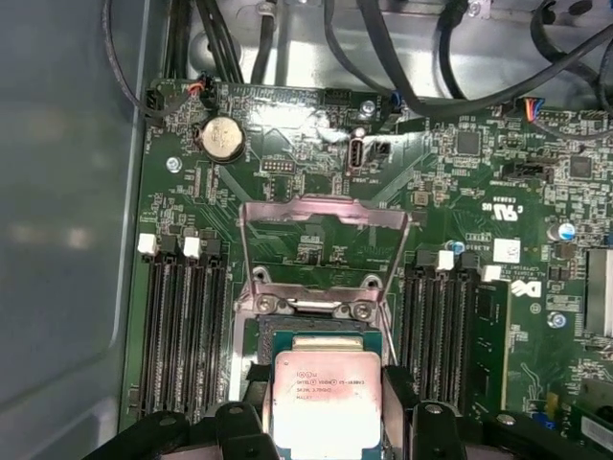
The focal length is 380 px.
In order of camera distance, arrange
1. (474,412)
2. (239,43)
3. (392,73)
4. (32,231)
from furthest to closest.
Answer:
1. (239,43)
2. (474,412)
3. (392,73)
4. (32,231)

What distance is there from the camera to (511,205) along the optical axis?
0.190 metres

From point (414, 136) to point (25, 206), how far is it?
6.50 inches

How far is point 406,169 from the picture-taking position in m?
0.190

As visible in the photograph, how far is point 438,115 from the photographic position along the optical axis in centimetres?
18.0

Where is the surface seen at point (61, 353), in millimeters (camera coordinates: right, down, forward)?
(-90, 43, 139)

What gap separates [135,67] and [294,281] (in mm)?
127

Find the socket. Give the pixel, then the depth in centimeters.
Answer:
(287, 325), 15.8 centimeters

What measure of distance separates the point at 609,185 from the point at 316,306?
0.526 ft

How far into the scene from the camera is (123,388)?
0.604 ft

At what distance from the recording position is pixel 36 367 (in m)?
0.126

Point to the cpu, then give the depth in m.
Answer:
(327, 398), 0.151 m

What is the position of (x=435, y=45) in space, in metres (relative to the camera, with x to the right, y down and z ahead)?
(0.071, -0.104, 0.205)

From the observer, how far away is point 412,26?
20.6 centimetres

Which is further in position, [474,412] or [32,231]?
[474,412]

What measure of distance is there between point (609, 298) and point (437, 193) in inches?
3.70

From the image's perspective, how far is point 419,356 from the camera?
0.185m

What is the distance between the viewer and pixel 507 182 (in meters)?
0.190

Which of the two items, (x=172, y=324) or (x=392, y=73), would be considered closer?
(x=392, y=73)

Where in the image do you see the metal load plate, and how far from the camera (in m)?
[320, 216], 0.190 m
